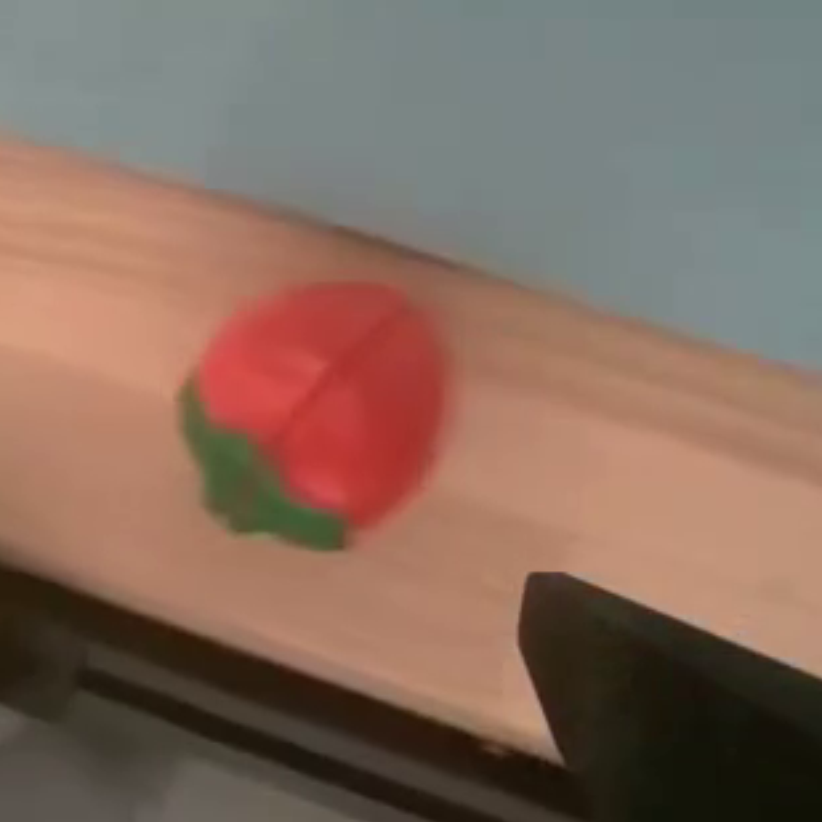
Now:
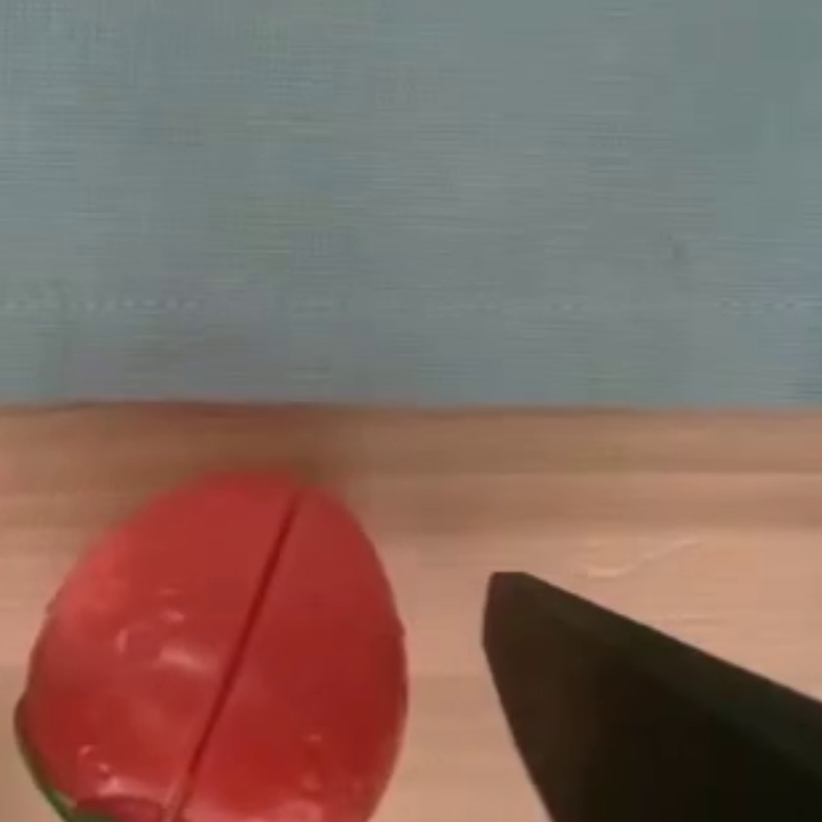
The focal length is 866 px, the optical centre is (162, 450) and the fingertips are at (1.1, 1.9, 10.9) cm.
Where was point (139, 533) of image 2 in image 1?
[295, 300]
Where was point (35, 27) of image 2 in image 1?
out of view
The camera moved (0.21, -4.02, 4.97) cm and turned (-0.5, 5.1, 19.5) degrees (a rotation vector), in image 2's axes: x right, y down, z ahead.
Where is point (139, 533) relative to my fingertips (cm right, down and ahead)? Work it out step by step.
Match in image 1: (295, 300)
Lens distortion: small
Corrected for the turn = (295, 300) rotated by (0.5, -5.1, -19.5) degrees = (160, 271)
Shift in y = 271 − 533 = -262 px
Pixels from centre = 271 − 450 = -179 px
Depth = (focal length × move down − pixels from centre × move ahead) ÷ shift = (866 × (-4.02) − (-179) × 4.97) ÷ (-262) = (-3481.32 − (-889.63)) ÷ (-262) = -2591.69 ÷ (-262) = 9.9 cm
Right of the camera = (x − centre x) × depth ÷ focal length = (139 − 162) × 9.9 ÷ 866 = -0.3 cm
Down from the camera = (y − centre y) × depth ÷ focal length = (533 − 450) × 9.9 ÷ 866 = 0.9 cm
From the fingertips = (right, down, depth) − fingertips = (-0.3, 0.9, 9.9) − (1.1, 1.9, 10.9) = (-1.4, -1.0, -1.0) cm
If I closed now, would that point be between the fingertips? maybe
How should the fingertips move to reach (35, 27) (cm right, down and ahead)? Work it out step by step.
Match in image 1: out of view, so can't triangulate
Depth by eye ≈ 9.4 cm
Right of the camera = (x − centre x) × depth ÷ focal length = (35 − 162) × 9.4 ÷ 866 = -1.4 cm
Down from the camera = (y − centre y) × depth ÷ focal length = (27 − 450) × 9.4 ÷ 866 = -4.6 cm
From the fingertips = (right, down, depth) − fingertips = (-1.4, -4.6, 9.4) − (1.1, 1.9, 10.9) = (-2.5, -6.5, -1.5) cm
If I closed now, would that point be between the fingertips? no
